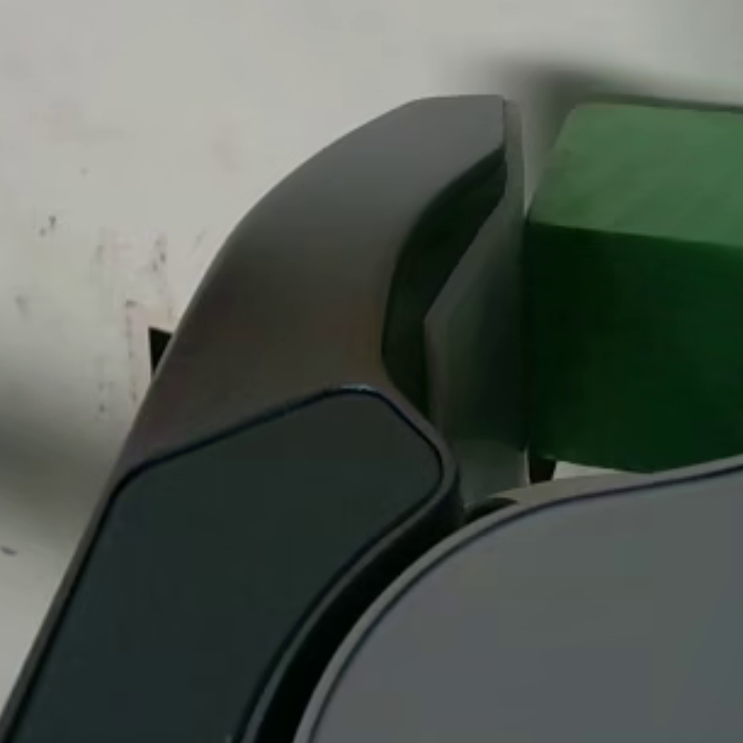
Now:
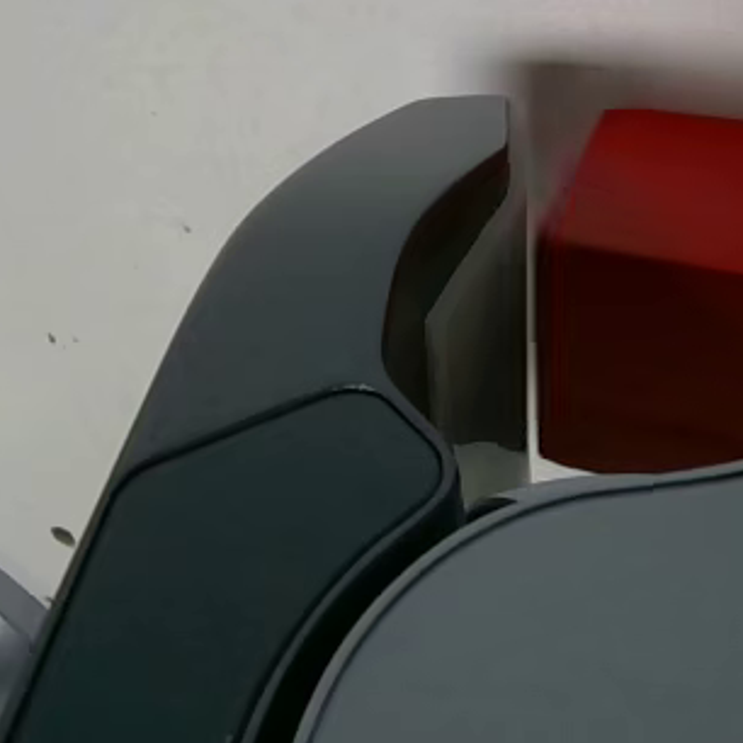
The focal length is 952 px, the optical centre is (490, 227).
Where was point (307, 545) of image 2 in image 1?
on the gripper
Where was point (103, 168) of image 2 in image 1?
out of view
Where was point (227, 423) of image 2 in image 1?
on the gripper
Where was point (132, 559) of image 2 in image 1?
on the gripper
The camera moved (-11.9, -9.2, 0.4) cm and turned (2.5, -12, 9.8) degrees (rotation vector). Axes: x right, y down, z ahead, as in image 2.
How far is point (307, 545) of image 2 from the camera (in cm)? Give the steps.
Match in image 1: it moves with the camera, so can't triangulate
Depth by eye ≈ 6.6 cm
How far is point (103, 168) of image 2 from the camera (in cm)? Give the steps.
Match in image 1: out of view, so can't triangulate
Depth by eye ≈ 19.1 cm
